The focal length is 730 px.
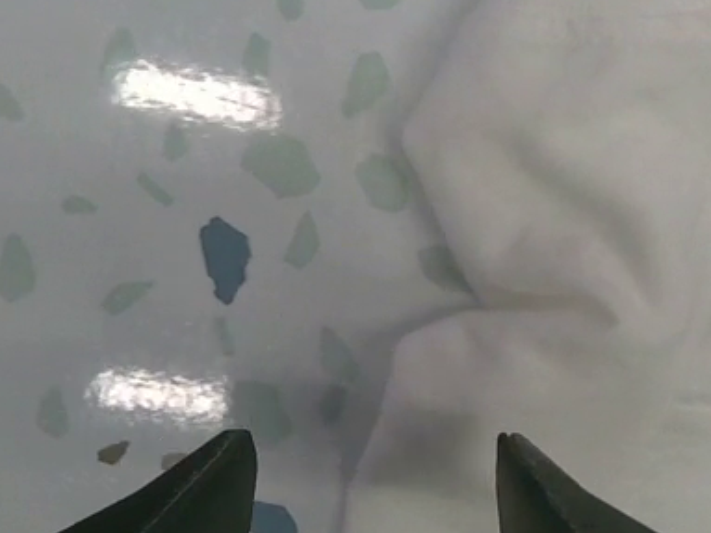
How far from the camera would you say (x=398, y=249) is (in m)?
0.190

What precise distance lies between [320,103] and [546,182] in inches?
2.40

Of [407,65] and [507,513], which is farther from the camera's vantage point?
[407,65]

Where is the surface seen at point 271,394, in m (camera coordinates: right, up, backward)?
(-0.022, -0.034, -0.193)

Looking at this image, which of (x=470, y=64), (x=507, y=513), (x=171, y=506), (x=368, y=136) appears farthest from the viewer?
(x=368, y=136)

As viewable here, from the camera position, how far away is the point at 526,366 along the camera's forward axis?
0.570ft

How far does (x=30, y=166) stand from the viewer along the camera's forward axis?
0.187 m

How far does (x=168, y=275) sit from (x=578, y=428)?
112 millimetres

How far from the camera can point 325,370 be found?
0.193 m

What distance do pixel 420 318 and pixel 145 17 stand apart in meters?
0.101

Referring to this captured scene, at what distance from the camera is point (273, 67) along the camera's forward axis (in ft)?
0.610

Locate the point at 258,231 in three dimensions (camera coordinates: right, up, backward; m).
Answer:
(-0.024, 0.009, -0.189)

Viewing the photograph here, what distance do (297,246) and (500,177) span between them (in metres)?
0.055

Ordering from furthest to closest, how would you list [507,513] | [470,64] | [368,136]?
[368,136]
[470,64]
[507,513]

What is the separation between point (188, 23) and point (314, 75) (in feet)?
0.107

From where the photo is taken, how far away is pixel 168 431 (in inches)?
7.61

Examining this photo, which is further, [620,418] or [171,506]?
[620,418]

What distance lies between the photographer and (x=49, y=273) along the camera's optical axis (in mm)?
189

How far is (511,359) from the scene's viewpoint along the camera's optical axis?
174 millimetres

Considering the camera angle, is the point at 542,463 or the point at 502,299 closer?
the point at 542,463

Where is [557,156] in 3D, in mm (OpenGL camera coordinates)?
(45, 24, -161)

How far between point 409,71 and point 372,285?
0.055 m

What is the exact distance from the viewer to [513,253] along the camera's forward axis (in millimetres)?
169
